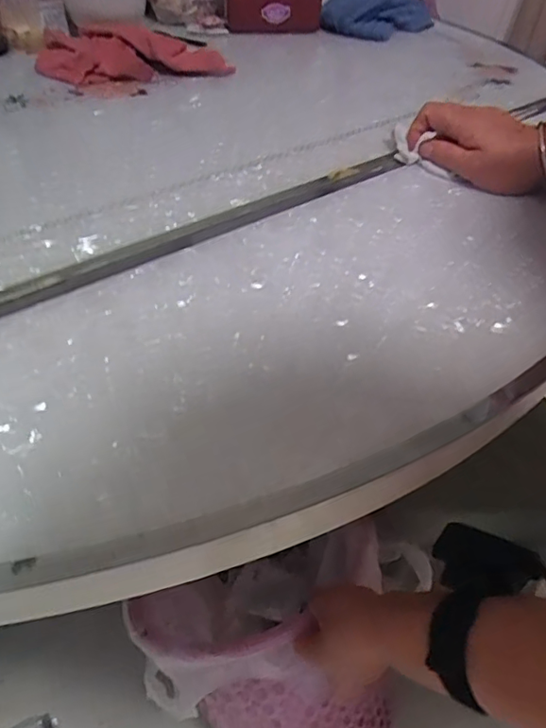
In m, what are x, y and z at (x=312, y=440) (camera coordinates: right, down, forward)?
(0.020, 0.038, 0.266)

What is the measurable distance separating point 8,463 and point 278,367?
0.474ft

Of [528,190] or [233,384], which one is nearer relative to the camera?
[233,384]

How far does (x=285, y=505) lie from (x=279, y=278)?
17.4 cm

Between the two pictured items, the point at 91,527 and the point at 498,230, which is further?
the point at 498,230

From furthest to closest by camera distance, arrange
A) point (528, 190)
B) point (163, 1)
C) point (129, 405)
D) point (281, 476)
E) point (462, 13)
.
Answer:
1. point (462, 13)
2. point (163, 1)
3. point (528, 190)
4. point (129, 405)
5. point (281, 476)

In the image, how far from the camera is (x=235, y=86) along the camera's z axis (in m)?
0.665

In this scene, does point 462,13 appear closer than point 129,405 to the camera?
No

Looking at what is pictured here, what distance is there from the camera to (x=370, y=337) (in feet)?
1.061

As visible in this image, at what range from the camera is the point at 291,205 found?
43.4 cm

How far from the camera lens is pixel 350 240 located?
1.329 feet

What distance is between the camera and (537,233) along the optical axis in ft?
1.430

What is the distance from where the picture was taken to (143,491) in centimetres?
24.1

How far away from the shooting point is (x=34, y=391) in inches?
10.84

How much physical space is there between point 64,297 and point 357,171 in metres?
0.294

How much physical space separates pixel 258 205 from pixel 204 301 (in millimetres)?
132

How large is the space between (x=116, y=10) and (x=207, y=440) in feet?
2.534

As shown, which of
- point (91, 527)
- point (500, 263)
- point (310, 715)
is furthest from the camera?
point (310, 715)

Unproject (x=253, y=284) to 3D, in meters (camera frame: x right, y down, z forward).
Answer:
(-0.013, -0.054, 0.356)

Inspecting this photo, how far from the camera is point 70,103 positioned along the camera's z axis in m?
0.572

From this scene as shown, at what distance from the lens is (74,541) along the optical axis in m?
0.221

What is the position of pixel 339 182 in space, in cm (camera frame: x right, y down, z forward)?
(5.9, -16.2, 47.0)

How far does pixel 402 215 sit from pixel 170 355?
0.243 meters
